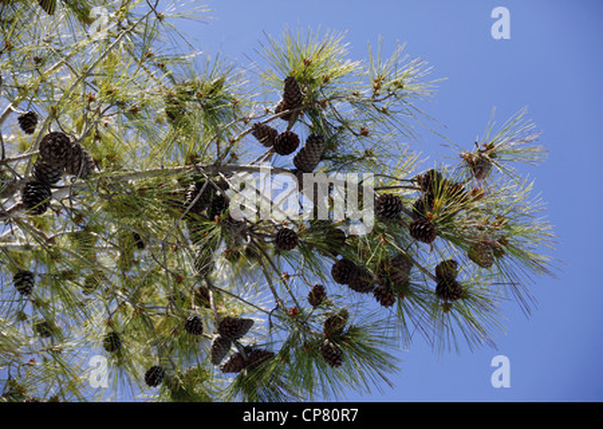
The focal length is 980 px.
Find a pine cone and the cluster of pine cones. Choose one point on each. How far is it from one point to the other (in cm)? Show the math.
Pine cone: pixel (310, 153), depth ~ 186.9 cm
Cluster of pine cones: pixel (51, 165), depth ~ 177.3 cm
Offset in the image plane ~ 47.1 cm
Depth offset = 186.9 - 177.3 = 9.6 cm
Total distance = sqrt(offset in the image plane**2 + depth offset**2) = sqrt(47.1**2 + 9.6**2) = 48.1 cm
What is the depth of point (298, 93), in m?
1.927
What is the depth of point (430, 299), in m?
1.862
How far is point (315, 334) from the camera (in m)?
1.895
